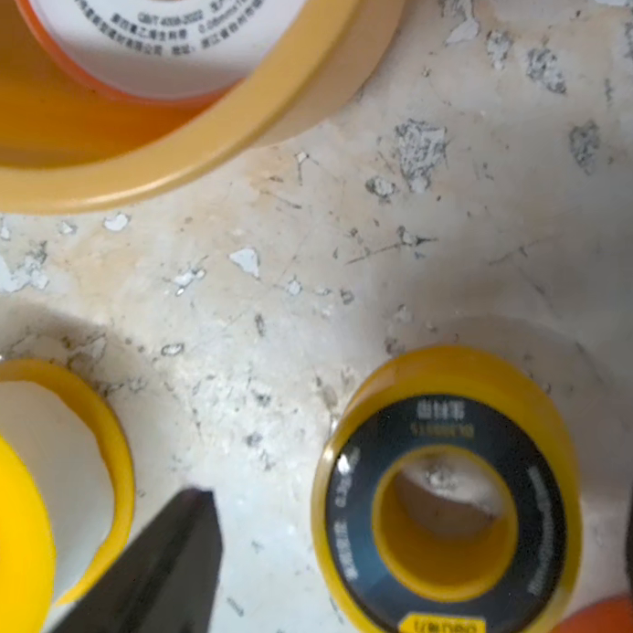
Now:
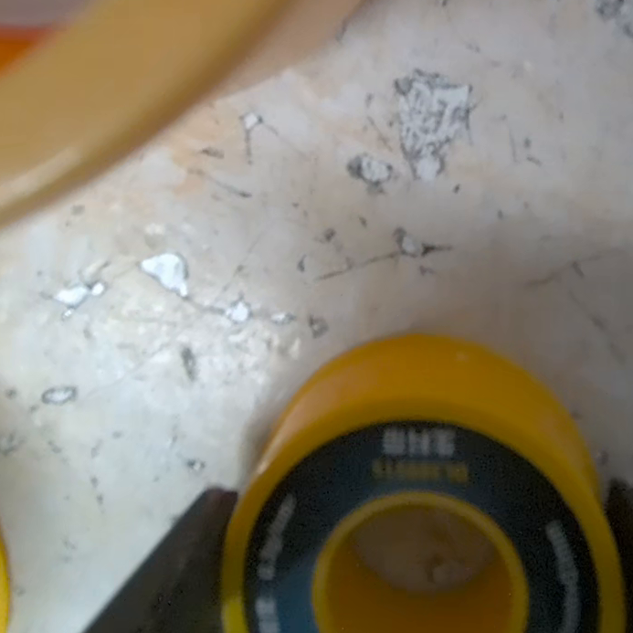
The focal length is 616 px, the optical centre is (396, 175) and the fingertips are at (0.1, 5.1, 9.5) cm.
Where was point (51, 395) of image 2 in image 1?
[167, 350]
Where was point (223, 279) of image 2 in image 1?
[283, 265]
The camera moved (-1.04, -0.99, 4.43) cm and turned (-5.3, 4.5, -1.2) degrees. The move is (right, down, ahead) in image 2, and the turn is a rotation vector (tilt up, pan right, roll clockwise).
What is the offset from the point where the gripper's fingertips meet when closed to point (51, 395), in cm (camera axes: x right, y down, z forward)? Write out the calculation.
In image 1: (167, 350)
Lens distortion: small
With the camera's turn undone = (167, 350) rotated by (5.3, -4.5, 1.2) degrees = (113, 289)
Disparity in y = 289 - 395 = -106 px
Pixels from centre = 289 - 175 = 114 px
Depth = (focal length * move down - pixels from centre * move ahead) / disparity = (616 * (-0.99) - 114 * 4.43) / (-106) = (-609.84 - 505.02) / (-106) = -1114.86 / (-106) = 10.5 cm
Right of the camera ≈ -5.9 cm
Down from the camera ≈ 3.6 cm
From the fingertips = (right, down, depth) - fingertips = (-5.9, 3.6, 10.5) - (0.1, 5.1, 9.5) = (-6.0, -1.5, 1.0) cm
Between the fingers? no
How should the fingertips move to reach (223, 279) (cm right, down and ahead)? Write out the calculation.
In image 1: (283, 265)
Lens distortion: small
With the camera's turn undone = (283, 265) rotated by (5.3, -4.5, 1.2) degrees = (232, 206)
Disparity in y = 206 - 279 = -73 px
Pixels from centre = 206 - 175 = 31 px
Depth = (focal length * move down - pixels from centre * move ahead) / disparity = (616 * (-0.99) - 31 * 4.43) / (-73) = (-609.84 - 137.33) / (-73) = -747.17 / (-73) = 10.2 cm
Right of the camera = (x - centre x) * depth / focal length = (223 - 396) * 10.2 / 616 = -2.9 cm
Down from the camera = (y - centre y) * depth / focal length = (279 - 175) * 10.2 / 616 = 1.7 cm
From the fingertips = (right, down, depth) - fingertips = (-2.9, 1.7, 10.2) - (0.1, 5.1, 9.5) = (-3.0, -3.4, 0.7) cm
Between the fingers? no
